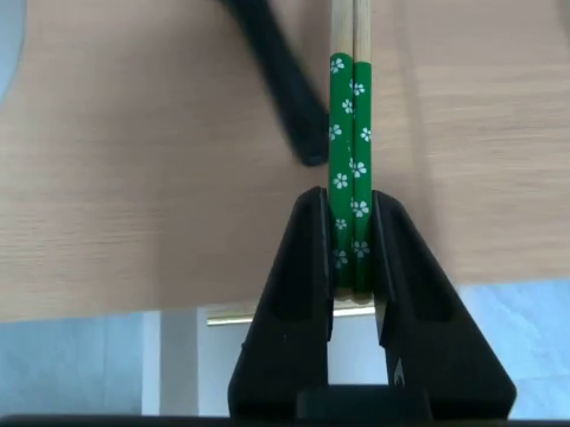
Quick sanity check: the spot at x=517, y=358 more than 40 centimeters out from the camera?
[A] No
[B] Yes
[B] Yes
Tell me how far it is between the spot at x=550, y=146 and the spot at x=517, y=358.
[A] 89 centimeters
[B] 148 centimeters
[A] 89 centimeters
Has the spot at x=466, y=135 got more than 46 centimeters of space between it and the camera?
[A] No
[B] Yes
[A] No
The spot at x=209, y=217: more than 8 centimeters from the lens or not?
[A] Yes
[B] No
[A] Yes
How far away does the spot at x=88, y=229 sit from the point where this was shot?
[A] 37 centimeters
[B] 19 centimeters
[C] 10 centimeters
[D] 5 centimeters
[B] 19 centimeters
